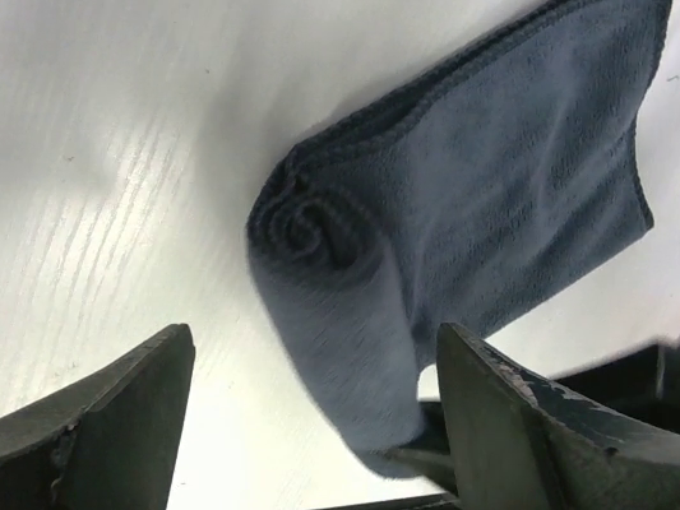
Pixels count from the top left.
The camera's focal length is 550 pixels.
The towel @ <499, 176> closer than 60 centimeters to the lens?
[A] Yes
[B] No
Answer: [A]
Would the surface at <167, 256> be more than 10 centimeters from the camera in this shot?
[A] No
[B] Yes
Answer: [B]
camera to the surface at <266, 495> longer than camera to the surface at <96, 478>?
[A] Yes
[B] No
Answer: [A]
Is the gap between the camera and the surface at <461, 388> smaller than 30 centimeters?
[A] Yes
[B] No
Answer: [A]
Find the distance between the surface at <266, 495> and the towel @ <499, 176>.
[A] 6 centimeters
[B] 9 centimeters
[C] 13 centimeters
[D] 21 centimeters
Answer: [D]
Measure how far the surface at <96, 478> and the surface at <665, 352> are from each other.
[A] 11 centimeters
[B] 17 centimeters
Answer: [B]
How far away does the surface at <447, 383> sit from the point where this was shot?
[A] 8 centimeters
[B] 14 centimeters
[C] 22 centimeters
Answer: [B]
